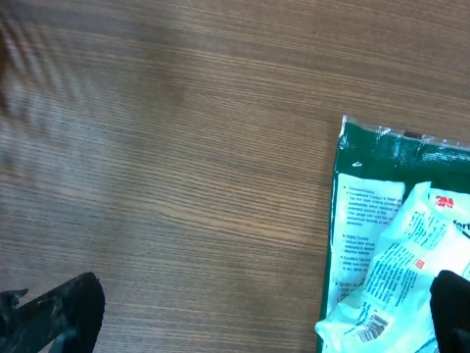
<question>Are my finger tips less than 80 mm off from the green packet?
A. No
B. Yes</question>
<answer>A</answer>
